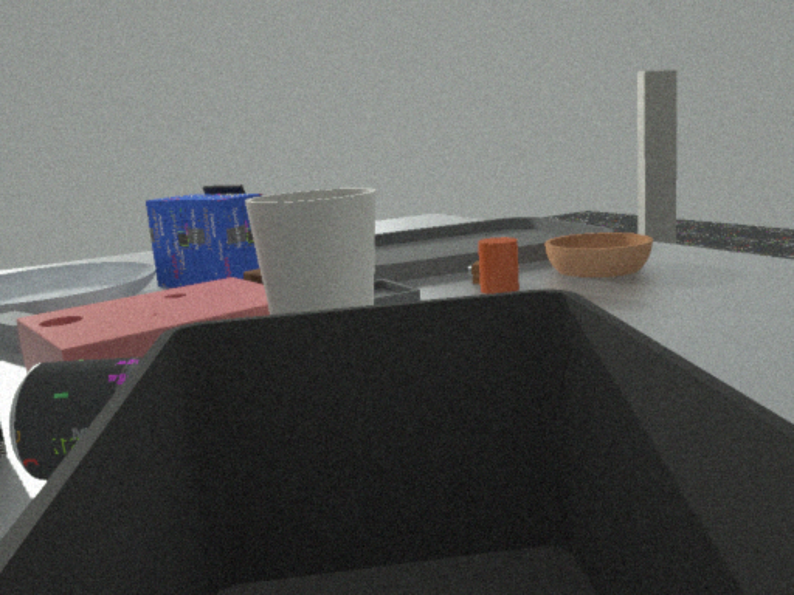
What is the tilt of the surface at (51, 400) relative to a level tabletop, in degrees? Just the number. 51
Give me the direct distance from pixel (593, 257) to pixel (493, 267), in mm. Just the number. 96
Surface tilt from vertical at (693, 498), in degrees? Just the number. 0
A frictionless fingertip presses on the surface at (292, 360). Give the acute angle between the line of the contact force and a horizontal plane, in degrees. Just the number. 0
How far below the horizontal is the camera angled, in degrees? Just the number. 12
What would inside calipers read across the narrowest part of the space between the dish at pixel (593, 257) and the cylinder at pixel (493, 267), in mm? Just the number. 51
